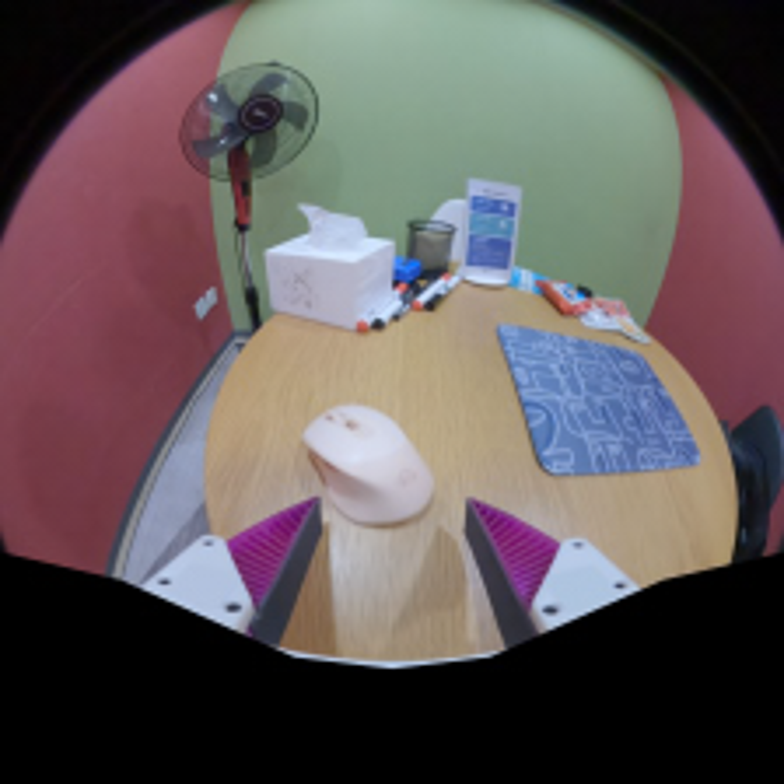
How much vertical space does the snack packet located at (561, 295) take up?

roughly 3.2 centimetres

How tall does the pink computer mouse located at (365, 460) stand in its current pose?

roughly 4.4 centimetres

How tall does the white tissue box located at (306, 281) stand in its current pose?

roughly 9.5 centimetres

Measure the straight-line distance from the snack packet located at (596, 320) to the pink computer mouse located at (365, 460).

roughly 52.4 centimetres

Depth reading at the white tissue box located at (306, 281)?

roughly 36.4 centimetres

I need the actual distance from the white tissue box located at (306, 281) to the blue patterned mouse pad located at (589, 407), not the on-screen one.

roughly 37.7 centimetres

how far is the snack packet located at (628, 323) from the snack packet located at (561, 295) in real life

roughly 19.3 centimetres

